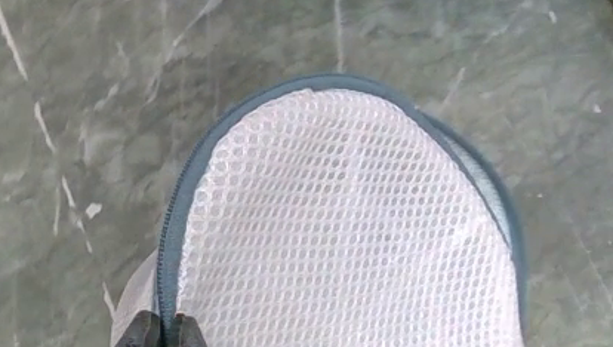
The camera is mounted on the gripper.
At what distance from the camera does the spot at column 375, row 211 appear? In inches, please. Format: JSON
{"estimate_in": 8.1}

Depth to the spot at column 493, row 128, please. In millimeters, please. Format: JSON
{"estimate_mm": 423}

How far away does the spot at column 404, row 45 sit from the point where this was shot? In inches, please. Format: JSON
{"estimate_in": 16.3}

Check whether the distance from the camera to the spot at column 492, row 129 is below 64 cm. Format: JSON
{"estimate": true}

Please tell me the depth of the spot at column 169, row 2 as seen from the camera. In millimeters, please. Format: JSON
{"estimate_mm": 361}

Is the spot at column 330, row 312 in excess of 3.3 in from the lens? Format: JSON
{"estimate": true}

